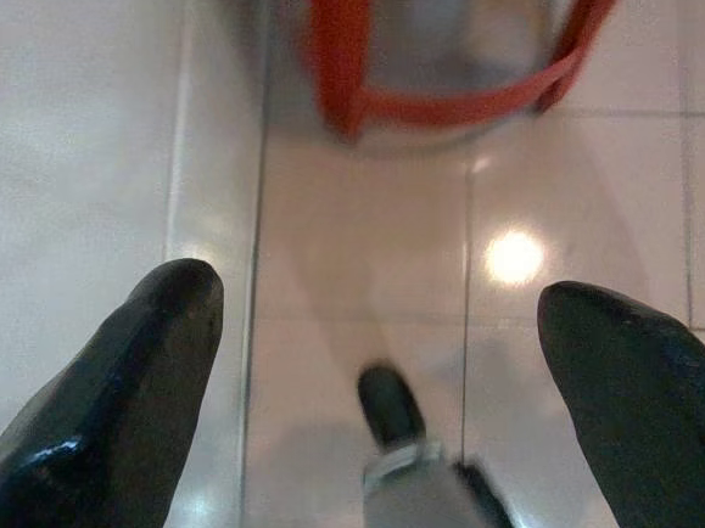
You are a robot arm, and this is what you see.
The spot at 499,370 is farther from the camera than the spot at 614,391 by 55.0 centimeters.
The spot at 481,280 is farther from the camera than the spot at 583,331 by 56.1 centimeters.
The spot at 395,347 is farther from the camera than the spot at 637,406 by 57.6 centimeters.
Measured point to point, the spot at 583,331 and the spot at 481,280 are 57.6 centimeters apart.
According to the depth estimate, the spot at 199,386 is 9.0 centimeters from the camera.
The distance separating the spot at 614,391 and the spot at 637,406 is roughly 0.6 centimeters.
